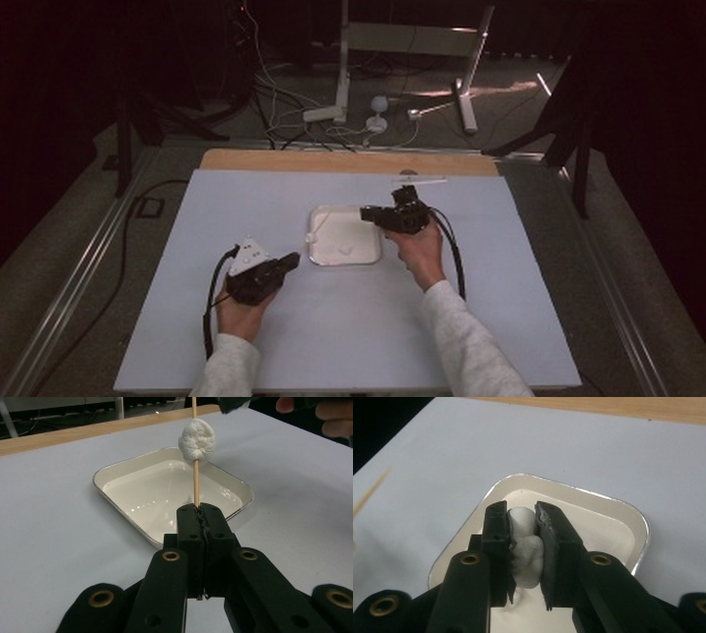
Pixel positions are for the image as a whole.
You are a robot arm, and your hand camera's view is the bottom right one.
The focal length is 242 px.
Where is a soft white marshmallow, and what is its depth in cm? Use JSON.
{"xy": [523, 545], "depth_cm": 8.9}
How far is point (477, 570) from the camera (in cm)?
6.7
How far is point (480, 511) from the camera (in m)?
0.250
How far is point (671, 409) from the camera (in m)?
0.276
